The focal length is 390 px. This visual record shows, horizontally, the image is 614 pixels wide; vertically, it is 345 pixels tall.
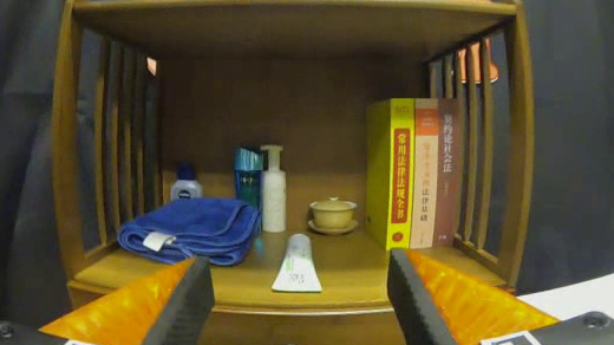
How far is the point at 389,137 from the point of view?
1.990 ft

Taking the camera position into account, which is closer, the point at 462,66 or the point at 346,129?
the point at 462,66

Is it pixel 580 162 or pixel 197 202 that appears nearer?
pixel 197 202

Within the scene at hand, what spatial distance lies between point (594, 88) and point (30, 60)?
1766 mm

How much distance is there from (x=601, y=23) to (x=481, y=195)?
102.0 cm

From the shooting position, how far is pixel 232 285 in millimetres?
499

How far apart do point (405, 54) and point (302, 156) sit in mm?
309

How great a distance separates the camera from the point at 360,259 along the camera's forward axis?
600 millimetres

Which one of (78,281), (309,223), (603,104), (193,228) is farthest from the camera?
(603,104)

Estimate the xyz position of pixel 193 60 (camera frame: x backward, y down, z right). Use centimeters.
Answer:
(-76.3, -26.5, -24.4)

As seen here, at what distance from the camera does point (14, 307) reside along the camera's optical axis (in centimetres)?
89.2

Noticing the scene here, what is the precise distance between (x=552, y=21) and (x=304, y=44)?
2.931 feet

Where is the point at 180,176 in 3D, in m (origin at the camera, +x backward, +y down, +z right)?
(-0.766, 0.016, -0.258)

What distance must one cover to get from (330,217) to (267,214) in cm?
12.3

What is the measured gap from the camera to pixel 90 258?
1.633ft

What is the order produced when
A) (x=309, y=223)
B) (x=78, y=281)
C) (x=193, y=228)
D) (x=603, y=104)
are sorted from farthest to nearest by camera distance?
(x=603, y=104) → (x=309, y=223) → (x=193, y=228) → (x=78, y=281)

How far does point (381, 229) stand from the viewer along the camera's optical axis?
2.181ft

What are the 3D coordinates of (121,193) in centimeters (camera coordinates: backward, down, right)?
(-62.1, 5.3, -32.1)

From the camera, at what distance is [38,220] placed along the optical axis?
0.985 m

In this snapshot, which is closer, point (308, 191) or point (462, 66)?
point (462, 66)

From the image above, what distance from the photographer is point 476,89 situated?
0.565m

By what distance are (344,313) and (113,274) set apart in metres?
0.315

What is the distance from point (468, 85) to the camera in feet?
1.875
